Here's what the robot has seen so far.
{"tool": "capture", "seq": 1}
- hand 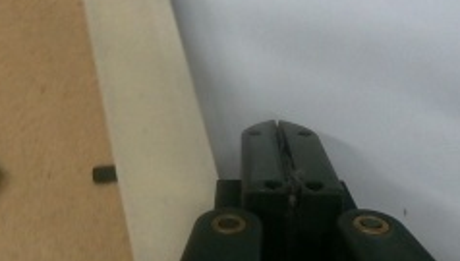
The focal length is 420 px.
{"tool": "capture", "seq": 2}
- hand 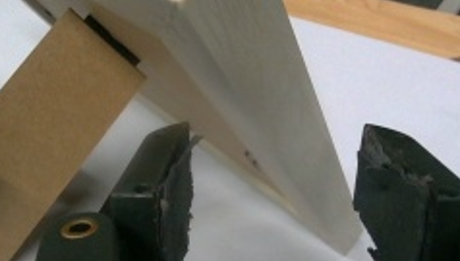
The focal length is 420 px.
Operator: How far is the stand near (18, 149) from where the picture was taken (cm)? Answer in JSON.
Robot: {"answer_cm": 19.6}
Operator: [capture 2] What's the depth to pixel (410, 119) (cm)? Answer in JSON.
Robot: {"answer_cm": 29.5}
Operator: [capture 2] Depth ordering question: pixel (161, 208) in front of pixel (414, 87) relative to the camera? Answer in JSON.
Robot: {"answer": true}
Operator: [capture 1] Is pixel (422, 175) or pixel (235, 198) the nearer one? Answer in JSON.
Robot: {"answer": "pixel (235, 198)"}
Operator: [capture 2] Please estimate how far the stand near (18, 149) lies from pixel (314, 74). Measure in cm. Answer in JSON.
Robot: {"answer_cm": 22.6}
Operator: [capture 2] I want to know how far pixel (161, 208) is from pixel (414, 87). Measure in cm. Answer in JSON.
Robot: {"answer_cm": 29.2}
